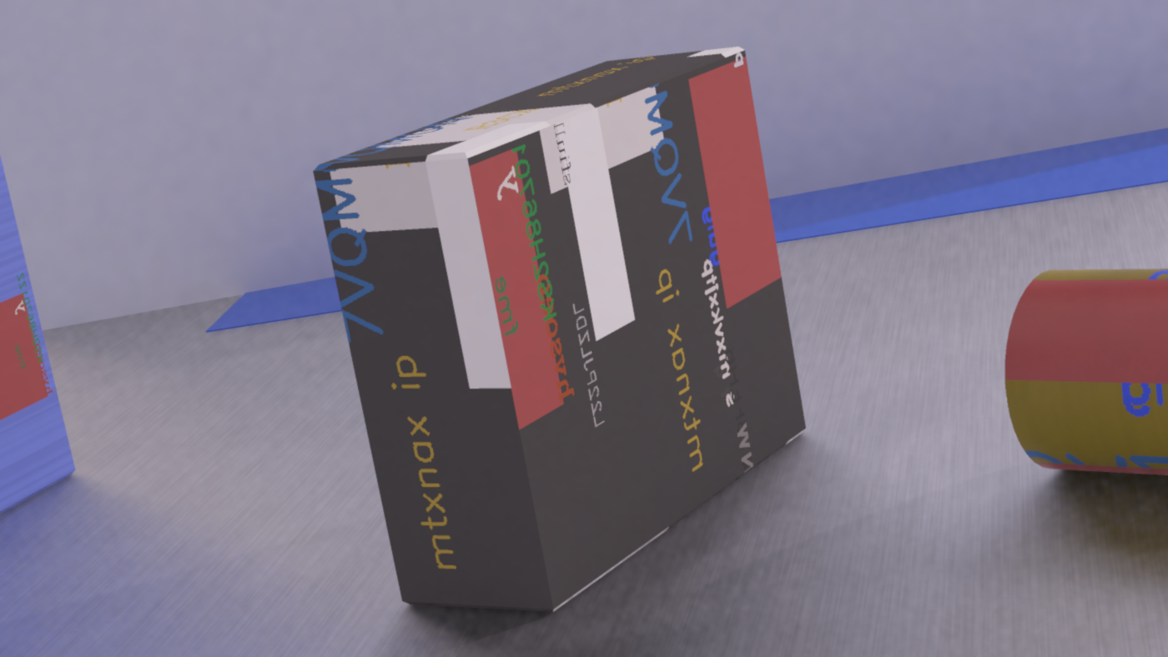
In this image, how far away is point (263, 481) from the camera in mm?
452

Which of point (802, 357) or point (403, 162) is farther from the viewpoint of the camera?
point (802, 357)

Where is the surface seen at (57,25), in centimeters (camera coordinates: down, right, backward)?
(-8.7, -15.0, -63.8)

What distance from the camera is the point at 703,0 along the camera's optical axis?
64.1cm

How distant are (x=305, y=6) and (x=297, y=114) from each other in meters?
0.031

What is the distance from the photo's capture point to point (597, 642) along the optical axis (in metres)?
0.332

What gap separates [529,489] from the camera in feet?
1.122

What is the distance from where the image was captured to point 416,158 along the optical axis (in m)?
0.336

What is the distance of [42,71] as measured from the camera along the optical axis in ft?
2.103

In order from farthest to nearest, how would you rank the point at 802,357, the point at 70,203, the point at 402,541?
the point at 70,203
the point at 802,357
the point at 402,541

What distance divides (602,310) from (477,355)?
0.029m

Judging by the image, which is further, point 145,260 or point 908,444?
point 145,260

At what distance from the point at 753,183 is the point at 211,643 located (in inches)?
4.96

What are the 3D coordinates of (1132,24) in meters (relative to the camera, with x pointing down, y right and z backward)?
(-0.088, 0.158, -0.645)

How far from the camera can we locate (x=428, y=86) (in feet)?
2.114

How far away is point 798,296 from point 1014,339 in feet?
0.564

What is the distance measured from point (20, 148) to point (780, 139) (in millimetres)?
220

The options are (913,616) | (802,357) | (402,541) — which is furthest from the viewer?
(802,357)

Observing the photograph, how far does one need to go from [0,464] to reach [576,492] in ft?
0.536

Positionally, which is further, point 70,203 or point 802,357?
point 70,203

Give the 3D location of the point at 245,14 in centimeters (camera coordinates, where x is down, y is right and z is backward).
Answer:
(-9.0, -9.7, -63.9)

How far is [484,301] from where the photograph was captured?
0.336 meters

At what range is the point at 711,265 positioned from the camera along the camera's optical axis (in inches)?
15.34
